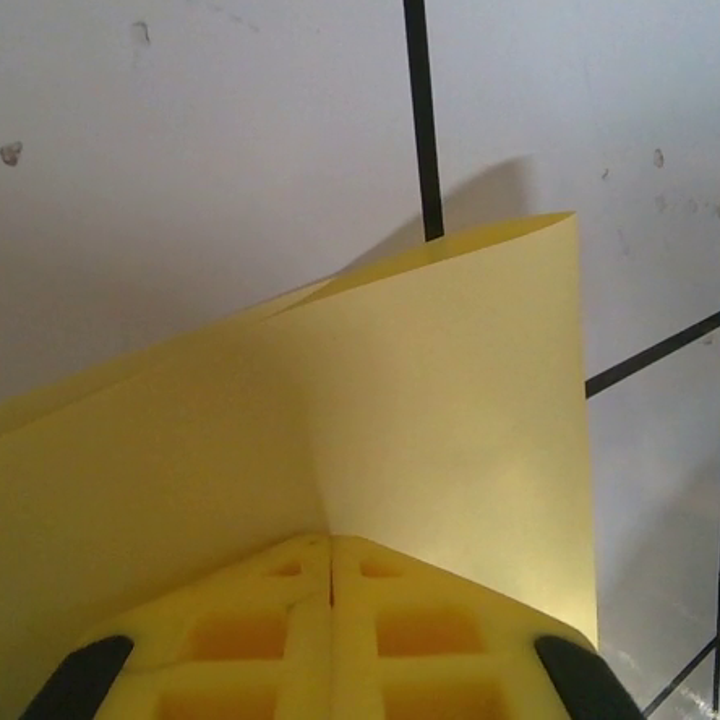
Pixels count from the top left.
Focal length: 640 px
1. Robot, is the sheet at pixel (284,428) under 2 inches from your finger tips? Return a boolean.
True
